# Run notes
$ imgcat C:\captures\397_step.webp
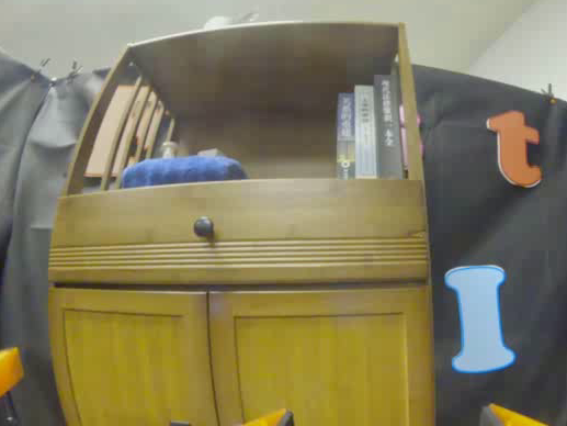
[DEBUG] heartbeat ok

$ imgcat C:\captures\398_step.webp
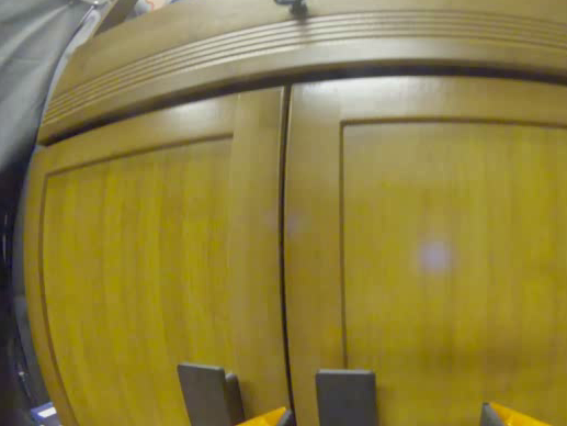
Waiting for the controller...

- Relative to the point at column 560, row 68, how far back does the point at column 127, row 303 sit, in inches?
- About 2.8 inches.
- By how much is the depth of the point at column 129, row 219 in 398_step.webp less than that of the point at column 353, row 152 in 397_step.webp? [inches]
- 13.7 inches.
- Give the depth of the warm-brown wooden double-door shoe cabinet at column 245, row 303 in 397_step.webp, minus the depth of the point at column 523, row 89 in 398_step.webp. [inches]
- 9.7 inches.
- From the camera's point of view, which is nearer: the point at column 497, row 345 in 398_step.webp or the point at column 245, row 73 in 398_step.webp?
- The point at column 497, row 345 in 398_step.webp.
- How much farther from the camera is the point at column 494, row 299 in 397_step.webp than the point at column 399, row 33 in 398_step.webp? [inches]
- 20.7 inches.
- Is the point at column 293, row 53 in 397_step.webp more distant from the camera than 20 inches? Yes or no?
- Yes.
